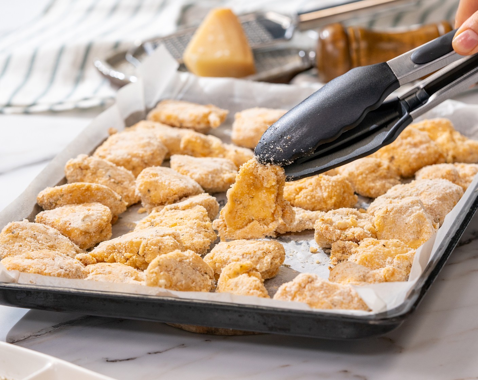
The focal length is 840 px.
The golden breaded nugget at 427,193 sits 619 mm from the camera.
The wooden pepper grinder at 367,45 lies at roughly 857 mm from the camera.
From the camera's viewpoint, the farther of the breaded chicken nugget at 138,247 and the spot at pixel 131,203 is the spot at pixel 131,203.
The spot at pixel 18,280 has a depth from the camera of 524 mm.
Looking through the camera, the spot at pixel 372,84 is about 563 mm away.
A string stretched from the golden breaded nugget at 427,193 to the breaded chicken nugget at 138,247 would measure 217 mm.
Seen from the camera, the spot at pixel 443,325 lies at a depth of 529 mm.
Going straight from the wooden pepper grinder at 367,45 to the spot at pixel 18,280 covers 475 mm.
